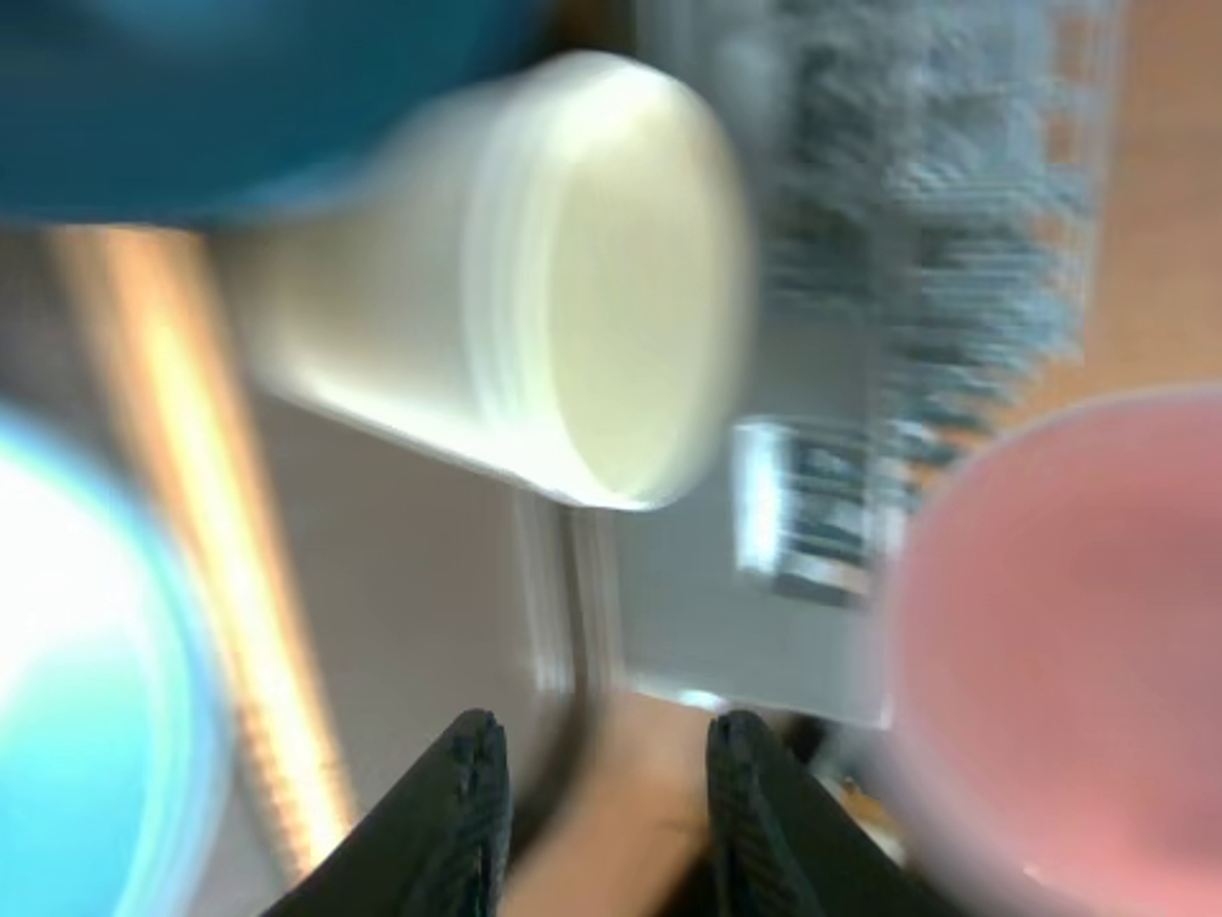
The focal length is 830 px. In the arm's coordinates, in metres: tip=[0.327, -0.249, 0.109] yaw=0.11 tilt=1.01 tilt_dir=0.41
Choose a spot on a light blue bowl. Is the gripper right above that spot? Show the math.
Light blue bowl: pixel (62, 824)
Where the gripper would land: (98, 562)
Error right in the picture ≈ -0.021 m
Error up in the picture ≈ -0.034 m
Picture right, in the arm's axes = (cos(yaw), sin(yaw)) = (cos(0.11), sin(0.11)) = (0.994, 0.110)
Picture up, in the arm's axes = (-sin(yaw), cos(yaw)) = (-0.110, 0.994)
Move = error right × picture right + error up × picture up = -0.021 × (0.994, 0.110) + (-0.034) × (-0.110, 0.994) = (-0.017, -0.036) m
Target = tip + move = (0.327, -0.249) + (-0.017, -0.036) = (0.310, -0.285) m
Distance to move = √((-0.017)² + (-0.036)²) = 0.040 m
Lined up (within 0.02 m)? 0.040 ≥ 0.02, so no
